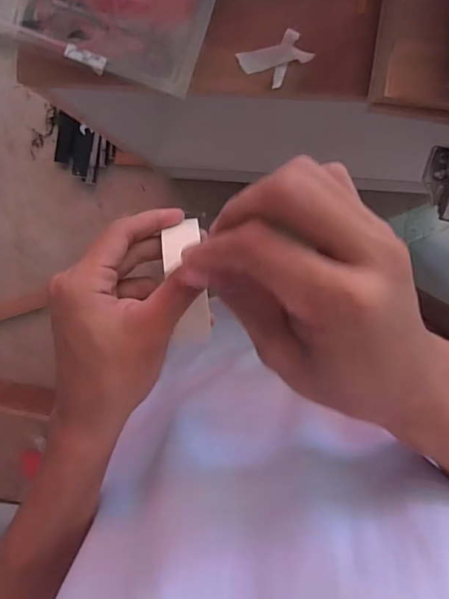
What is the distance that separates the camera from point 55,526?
30.2 cm

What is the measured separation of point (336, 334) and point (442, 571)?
0.11 m

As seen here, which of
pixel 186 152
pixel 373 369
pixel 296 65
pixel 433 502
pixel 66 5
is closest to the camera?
pixel 373 369

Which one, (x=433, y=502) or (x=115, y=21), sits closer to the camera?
(x=433, y=502)

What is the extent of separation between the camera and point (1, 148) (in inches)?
53.42

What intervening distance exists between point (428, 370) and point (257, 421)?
0.524 feet

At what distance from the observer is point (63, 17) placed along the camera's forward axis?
1.119 feet

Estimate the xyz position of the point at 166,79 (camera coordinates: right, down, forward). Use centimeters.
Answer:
(-4.6, -17.3, 35.3)

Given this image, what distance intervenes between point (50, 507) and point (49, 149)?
4.164 feet

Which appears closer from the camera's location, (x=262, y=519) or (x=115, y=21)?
(x=262, y=519)

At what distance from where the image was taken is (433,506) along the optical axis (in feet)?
0.85

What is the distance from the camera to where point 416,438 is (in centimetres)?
24.6

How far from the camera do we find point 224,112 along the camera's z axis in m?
1.04

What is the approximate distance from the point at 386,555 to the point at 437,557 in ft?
0.07

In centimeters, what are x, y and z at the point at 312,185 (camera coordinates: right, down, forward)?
(3.4, -4.5, 18.3)

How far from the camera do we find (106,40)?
13.43 inches

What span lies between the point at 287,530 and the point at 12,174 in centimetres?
140.7

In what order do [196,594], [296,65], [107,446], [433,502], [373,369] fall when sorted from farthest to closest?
[296,65] → [107,446] → [433,502] → [196,594] → [373,369]

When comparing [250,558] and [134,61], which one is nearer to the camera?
[250,558]

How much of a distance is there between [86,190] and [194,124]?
18.90 inches

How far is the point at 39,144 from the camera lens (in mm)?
1350

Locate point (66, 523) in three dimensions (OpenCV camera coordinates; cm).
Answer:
(-9.8, 13.4, 30.2)

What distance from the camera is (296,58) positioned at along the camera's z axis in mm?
389
